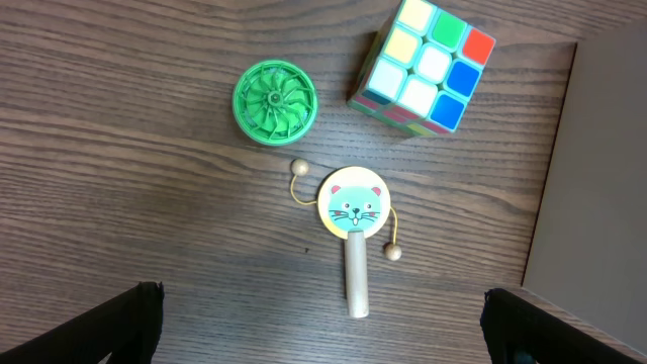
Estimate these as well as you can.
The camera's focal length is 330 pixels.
0.024 metres wide hole, the green toy at (275, 102) pass or not
no

whats closer to the camera the cube at (430, 52) or the yellow disc
Tell me briefly.
The cube.

Depth reading at the green toy at (275, 102) in meters? Tell me briefly.
Its depth is about 0.197 metres.

the yellow disc how wide
(Unit: meters) Tell me briefly.
I'd put it at 0.050 metres.

